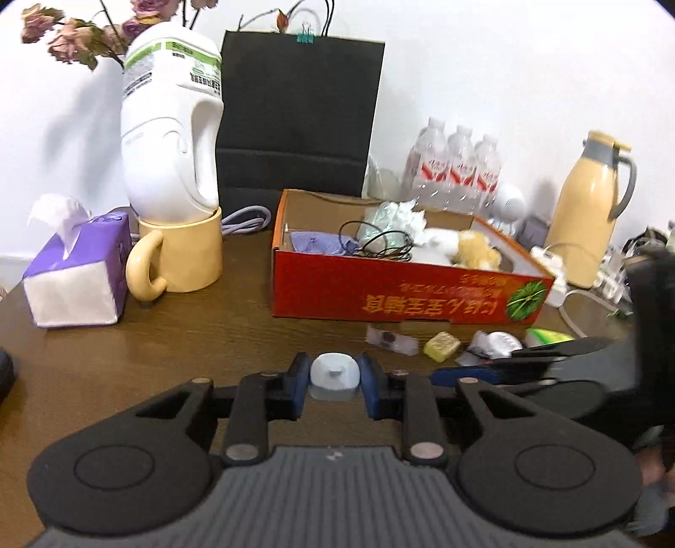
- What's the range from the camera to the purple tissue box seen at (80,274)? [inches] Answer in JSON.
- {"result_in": 8.1}
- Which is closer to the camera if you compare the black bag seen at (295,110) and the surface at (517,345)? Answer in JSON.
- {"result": "surface at (517,345)"}
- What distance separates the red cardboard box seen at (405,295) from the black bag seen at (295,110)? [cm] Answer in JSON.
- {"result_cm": 32.5}
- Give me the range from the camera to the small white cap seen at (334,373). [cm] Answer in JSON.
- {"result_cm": 11.7}
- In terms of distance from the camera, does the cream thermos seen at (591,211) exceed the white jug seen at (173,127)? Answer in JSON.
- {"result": true}
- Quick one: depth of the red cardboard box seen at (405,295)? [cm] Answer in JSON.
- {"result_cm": 29.9}
